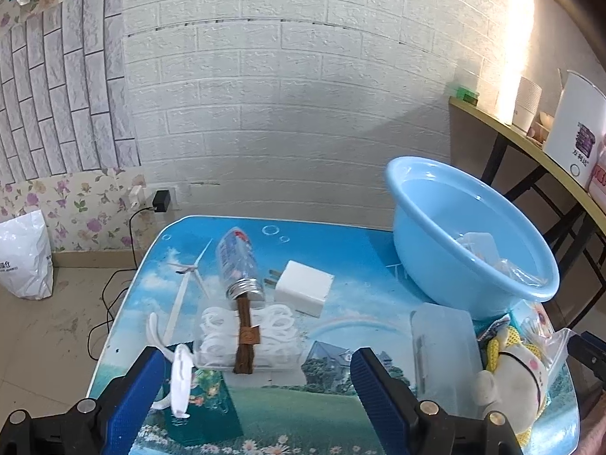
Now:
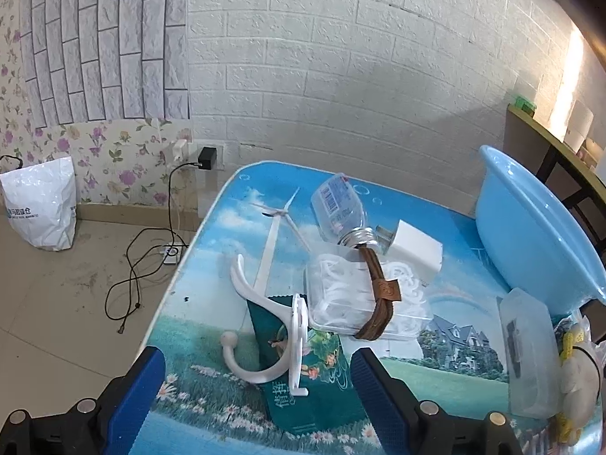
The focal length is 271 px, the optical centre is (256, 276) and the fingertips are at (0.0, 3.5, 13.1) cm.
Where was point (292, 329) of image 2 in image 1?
[172, 372]
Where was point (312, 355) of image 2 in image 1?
[198, 388]
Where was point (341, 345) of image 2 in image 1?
[223, 379]
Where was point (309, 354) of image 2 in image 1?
[196, 387]
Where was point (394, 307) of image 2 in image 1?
[255, 349]
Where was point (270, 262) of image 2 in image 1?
[177, 315]
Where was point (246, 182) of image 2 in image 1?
[167, 242]
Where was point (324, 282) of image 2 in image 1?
[205, 331]
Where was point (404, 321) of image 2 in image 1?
[276, 357]
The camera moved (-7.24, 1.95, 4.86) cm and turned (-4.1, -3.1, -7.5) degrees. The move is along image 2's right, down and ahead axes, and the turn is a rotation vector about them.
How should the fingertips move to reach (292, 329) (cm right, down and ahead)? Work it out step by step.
Same point in image 1: (172, 372)
Lens distortion: too large to triangulate
Depth ≈ 13.2 cm
Right of the camera = (x - centre x) · depth / focal length = (292 - 256) · 13.2 / 271 = 1.8 cm
Down from the camera = (y - centre y) · depth / focal length = (329 - 276) · 13.2 / 271 = 2.6 cm
Offset = (right, down, depth) - fingertips = (1.8, 2.6, 13.2) - (0.0, 3.5, 13.1) = (1.8, -0.9, 0.1) cm
Between the fingers? yes
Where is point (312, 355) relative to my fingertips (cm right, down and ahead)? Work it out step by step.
Same point in image 1: (198, 388)
Lens distortion: too large to triangulate
Depth ≈ 14.2 cm
Right of the camera ≈ 3.1 cm
Down from the camera ≈ 4.3 cm
Offset = (right, down, depth) - fingertips = (3.1, 4.3, 14.2) - (0.0, 3.5, 13.1) = (3.1, 0.8, 1.1) cm
Between the fingers? maybe
